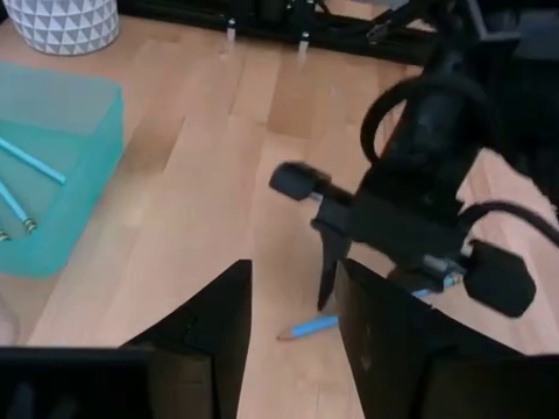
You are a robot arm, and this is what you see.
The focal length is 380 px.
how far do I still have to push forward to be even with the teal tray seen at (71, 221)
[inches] About 7.3 inches, forward only.
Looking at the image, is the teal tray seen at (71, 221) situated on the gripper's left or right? Pretty sure it's left.
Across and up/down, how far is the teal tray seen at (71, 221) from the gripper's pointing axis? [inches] You'd move 6.4 inches to the left and 2.1 inches down.
